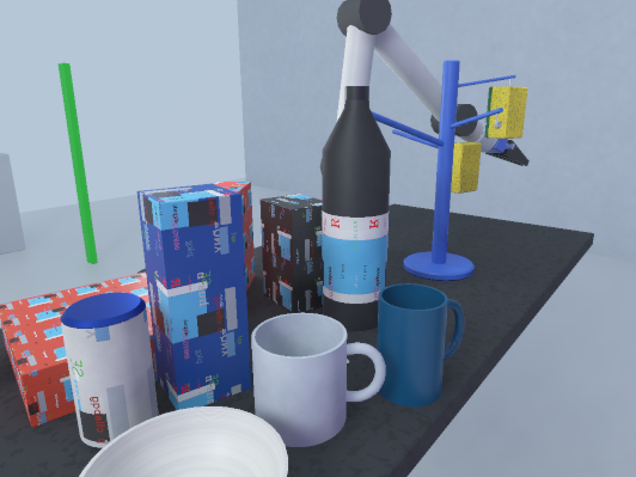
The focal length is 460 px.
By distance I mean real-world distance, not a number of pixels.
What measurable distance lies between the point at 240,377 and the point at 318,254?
228 mm

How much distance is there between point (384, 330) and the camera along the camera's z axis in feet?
1.482

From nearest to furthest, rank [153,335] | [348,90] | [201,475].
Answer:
[201,475]
[153,335]
[348,90]

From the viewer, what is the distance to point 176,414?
379mm

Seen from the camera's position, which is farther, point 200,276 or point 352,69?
point 352,69

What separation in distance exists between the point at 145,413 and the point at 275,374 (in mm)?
127

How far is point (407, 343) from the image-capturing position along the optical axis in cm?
43.7

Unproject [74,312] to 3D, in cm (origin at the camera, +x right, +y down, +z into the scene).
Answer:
(-20.1, 6.1, 38.9)

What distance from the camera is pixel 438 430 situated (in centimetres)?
44.9

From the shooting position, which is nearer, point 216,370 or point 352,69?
point 216,370

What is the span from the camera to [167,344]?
1.454 feet

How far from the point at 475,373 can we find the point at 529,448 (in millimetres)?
1071

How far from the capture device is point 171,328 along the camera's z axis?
0.424 meters

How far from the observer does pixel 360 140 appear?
547mm

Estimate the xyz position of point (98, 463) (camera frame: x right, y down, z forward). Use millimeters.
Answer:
(-155, 159, 333)

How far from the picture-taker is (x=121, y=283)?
0.629 metres

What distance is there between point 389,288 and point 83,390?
0.294m
